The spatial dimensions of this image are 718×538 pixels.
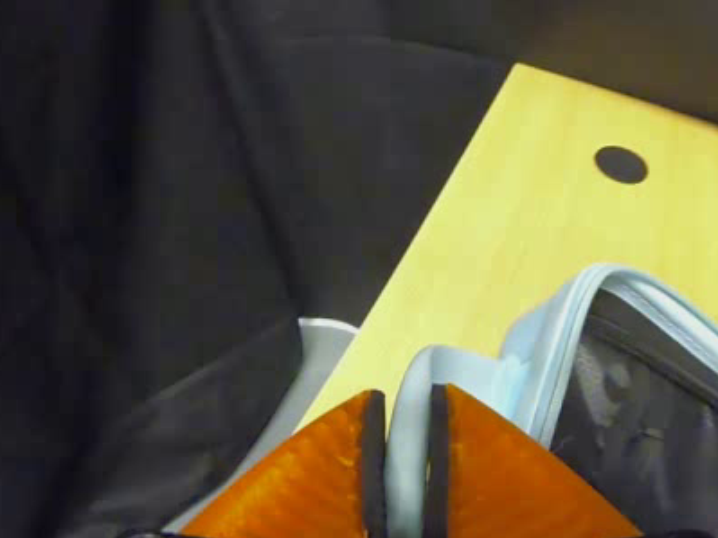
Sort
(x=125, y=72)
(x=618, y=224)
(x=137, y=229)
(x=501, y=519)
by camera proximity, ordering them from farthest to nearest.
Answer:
(x=137, y=229) > (x=125, y=72) > (x=618, y=224) > (x=501, y=519)

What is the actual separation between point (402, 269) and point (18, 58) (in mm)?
424

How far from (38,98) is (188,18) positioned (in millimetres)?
219

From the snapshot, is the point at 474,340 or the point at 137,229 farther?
the point at 137,229

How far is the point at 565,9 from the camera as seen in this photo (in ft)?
1.61

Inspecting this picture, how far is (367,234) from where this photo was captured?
36.49 inches

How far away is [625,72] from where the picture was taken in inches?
20.79

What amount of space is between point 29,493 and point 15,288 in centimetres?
34.7

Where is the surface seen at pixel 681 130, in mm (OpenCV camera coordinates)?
(333, -152, 512)

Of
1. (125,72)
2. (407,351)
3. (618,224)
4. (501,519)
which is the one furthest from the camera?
(125,72)

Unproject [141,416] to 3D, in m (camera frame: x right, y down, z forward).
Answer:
(-0.338, 0.272, 0.832)

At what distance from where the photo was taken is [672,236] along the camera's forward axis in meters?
0.42

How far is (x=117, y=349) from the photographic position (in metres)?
0.76

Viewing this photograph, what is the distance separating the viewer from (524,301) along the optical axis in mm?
383

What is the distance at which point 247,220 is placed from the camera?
86.2cm

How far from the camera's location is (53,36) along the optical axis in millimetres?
474

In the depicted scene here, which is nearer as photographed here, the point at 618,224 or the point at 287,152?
the point at 618,224

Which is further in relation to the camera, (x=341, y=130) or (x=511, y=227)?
(x=341, y=130)

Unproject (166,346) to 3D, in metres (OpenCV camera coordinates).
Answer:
(-0.290, 0.141, 0.833)

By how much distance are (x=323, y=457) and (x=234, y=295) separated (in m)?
0.81

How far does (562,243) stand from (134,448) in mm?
718

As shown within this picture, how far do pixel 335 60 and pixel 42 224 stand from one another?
0.41 metres

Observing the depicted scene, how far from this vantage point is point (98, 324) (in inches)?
28.01
